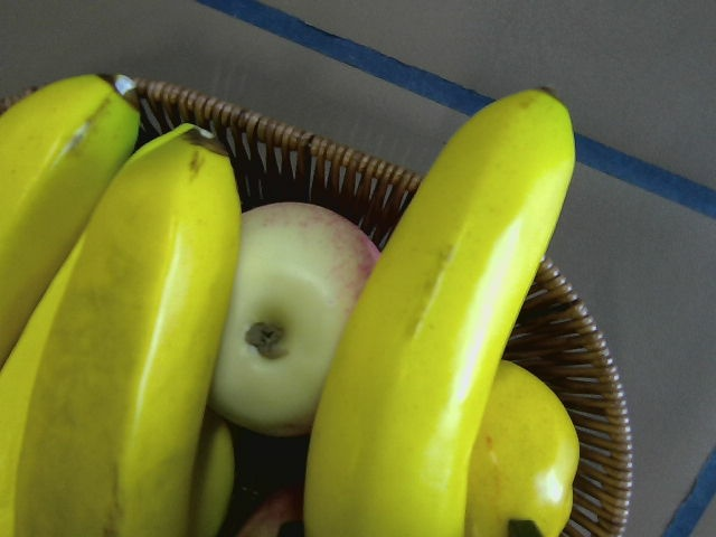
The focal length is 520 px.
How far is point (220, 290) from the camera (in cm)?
14.1
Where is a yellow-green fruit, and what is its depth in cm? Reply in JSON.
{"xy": [526, 452], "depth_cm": 15.2}
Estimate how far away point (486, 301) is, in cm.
13.1
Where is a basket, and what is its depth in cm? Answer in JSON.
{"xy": [284, 162], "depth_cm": 19.2}
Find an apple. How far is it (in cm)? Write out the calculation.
Pixel: (307, 260)
Endpoints: (236, 423), (321, 207)
Size in the image = √((321 − 236)² + (423 − 207)²) = 232 px
Actual size ≈ 7.6 cm
Depth = focal length × actual size ÷ size in the image = 520 × 7.6 ÷ 232 = 17.0 cm
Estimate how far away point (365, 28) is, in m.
0.22
